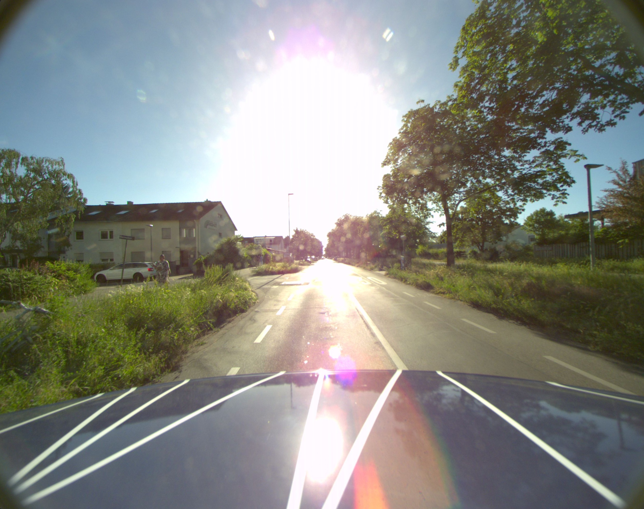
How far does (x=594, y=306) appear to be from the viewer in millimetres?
4802

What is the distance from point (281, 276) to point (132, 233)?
2232 centimetres

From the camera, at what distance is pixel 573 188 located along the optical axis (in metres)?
10.1

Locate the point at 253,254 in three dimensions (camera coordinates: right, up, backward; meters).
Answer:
(-9.28, 0.37, -30.24)

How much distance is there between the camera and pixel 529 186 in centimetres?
1034

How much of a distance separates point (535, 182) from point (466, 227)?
1140cm

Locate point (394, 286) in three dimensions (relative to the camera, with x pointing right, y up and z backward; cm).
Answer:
(366, -152, -1166)

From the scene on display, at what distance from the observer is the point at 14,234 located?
22392 mm

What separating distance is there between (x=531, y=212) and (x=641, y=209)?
227 ft

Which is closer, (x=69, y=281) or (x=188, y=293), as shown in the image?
(x=188, y=293)

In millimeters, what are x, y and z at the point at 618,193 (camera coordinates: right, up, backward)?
(16012, 3426, -12289)

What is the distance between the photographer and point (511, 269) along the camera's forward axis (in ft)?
37.5

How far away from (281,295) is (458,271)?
366 inches

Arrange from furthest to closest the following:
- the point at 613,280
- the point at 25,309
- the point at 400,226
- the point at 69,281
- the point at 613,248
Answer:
the point at 400,226, the point at 613,248, the point at 69,281, the point at 25,309, the point at 613,280

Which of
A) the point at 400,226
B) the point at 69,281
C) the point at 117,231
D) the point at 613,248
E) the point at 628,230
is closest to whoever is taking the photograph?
the point at 69,281

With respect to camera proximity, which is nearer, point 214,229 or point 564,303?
point 564,303

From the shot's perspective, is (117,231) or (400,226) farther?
(117,231)

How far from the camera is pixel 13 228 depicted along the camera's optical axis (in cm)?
2230

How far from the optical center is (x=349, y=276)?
1664 centimetres

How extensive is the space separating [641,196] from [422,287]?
12.3m

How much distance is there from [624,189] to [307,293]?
17.7m

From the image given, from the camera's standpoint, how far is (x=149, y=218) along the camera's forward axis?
26837 millimetres

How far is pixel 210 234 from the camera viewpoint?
28997mm
